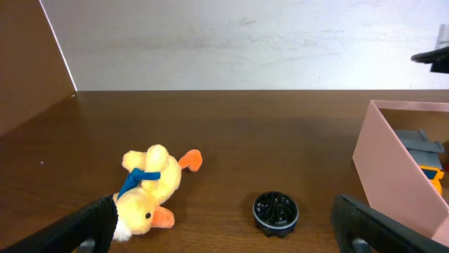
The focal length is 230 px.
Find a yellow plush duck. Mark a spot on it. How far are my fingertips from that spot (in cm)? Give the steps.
Where the fingertips would meet: pixel (223, 207), depth ≈ 9.5 cm
Yellow plush duck: pixel (153, 167), depth ≈ 27.6 cm
Ahead = object depth − fingertip depth = 27.6 − 9.5 = 18.1 cm
Right of the fingertips ≈ -8.7 cm
Down from the fingertips ≈ 1.5 cm
Straight-line distance = √(ahead² + right² + down²) = √(18.1² + (-8.7)² + 1.5²) = 20.1 cm
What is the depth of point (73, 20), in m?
0.589
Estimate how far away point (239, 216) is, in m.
0.286
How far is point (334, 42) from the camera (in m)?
0.536
